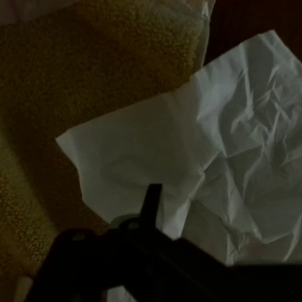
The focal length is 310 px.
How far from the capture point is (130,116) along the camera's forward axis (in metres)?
0.199

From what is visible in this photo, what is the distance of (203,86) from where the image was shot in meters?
0.184

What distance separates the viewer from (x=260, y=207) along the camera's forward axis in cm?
20.9

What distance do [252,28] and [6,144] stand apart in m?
0.178

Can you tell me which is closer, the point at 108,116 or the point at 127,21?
the point at 127,21

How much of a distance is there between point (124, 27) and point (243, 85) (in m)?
0.080

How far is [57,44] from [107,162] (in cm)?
7.8

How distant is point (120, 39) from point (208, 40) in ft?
0.206

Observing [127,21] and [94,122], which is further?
[94,122]

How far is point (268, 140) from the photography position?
201mm

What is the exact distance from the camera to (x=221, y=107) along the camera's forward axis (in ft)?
0.629

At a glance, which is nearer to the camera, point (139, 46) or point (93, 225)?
point (139, 46)

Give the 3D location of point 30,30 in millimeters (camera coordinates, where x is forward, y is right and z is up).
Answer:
(194, -71, 71)

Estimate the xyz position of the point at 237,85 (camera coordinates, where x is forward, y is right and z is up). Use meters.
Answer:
(0.191, 0.056, 0.042)

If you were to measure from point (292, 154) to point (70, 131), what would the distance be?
0.488 ft

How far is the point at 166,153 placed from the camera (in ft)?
0.643

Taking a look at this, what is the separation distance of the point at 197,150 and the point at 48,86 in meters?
0.100

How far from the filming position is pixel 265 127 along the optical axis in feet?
0.653

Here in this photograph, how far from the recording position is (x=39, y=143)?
0.201 m

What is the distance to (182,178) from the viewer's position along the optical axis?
0.634 feet

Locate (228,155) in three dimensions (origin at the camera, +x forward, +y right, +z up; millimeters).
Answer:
(198, 51, -3)
